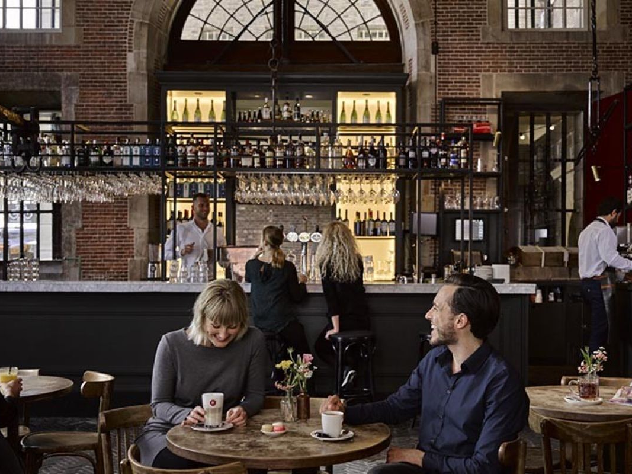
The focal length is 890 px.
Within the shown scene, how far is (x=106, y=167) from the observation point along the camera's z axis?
828 cm

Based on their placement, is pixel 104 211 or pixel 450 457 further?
pixel 104 211

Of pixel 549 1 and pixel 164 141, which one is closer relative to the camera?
pixel 164 141

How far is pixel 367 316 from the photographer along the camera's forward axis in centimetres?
731

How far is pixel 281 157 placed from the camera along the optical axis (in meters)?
8.55

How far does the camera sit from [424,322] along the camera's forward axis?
7.63 m

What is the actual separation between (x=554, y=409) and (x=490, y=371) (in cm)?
92

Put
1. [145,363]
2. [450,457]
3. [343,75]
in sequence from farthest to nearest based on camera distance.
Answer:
[343,75], [145,363], [450,457]

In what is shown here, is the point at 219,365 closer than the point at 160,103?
Yes

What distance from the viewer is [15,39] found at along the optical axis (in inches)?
453

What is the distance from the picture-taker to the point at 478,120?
1122cm

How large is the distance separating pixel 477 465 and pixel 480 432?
0.16 m

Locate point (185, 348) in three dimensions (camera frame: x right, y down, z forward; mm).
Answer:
(-572, 491, 3947)

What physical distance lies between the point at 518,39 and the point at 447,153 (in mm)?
3014

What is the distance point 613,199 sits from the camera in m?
8.87

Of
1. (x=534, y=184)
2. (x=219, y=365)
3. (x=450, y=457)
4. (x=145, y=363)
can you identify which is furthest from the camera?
(x=534, y=184)

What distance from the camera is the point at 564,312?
10.6m

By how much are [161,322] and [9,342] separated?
1.31 meters

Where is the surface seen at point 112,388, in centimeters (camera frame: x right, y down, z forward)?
(-104, 77, 460)

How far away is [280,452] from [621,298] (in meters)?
6.40

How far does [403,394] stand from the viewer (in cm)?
352

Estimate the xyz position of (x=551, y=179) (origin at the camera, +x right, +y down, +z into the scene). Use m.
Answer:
(3.40, -0.83, 12.79)

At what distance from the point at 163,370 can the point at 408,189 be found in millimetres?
7651
